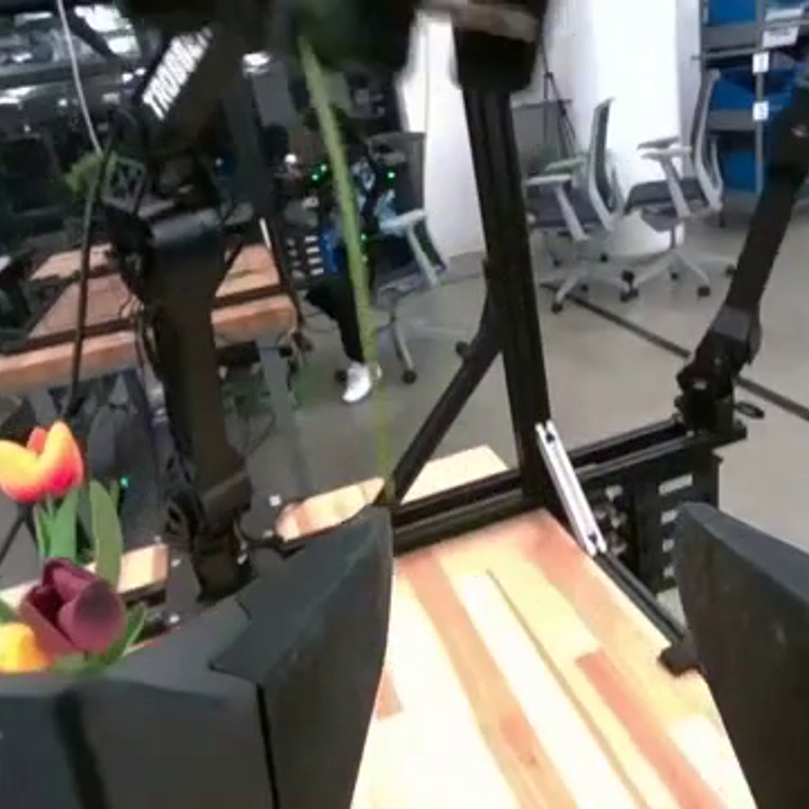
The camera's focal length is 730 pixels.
The leaf at [100, 497] within 800 millimeters of the fingers' ends? Answer yes or no.
Answer:
yes
